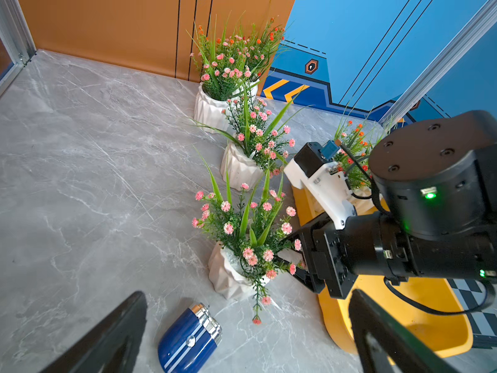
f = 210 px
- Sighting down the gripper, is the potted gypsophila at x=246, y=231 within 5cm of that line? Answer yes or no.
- no
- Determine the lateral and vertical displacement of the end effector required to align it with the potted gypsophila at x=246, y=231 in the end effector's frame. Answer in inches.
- left by 0.1in / down by 3.3in
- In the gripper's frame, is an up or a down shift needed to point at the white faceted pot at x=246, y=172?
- down
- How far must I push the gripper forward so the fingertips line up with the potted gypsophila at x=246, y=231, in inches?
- 5.9in
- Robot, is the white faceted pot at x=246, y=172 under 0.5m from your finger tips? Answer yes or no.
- yes
